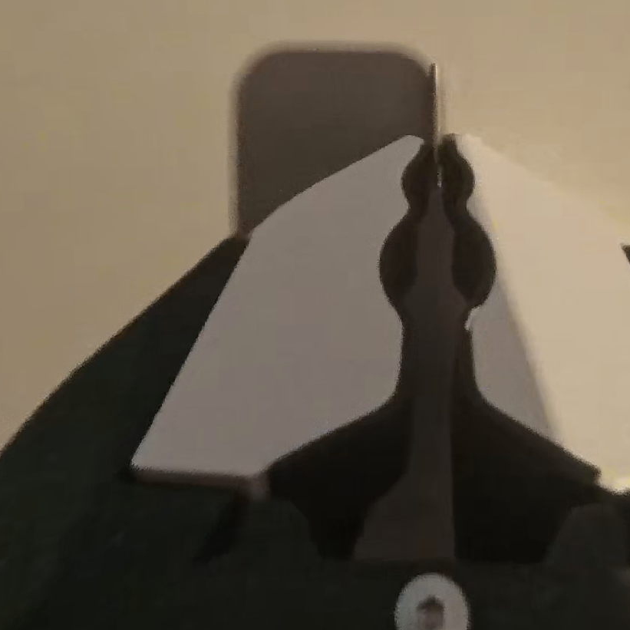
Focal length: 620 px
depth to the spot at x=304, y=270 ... 9.2 cm
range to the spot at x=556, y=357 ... 7.5 cm
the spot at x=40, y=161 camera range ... 15.8 cm
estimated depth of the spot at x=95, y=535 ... 6.8 cm
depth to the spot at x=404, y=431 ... 7.9 cm
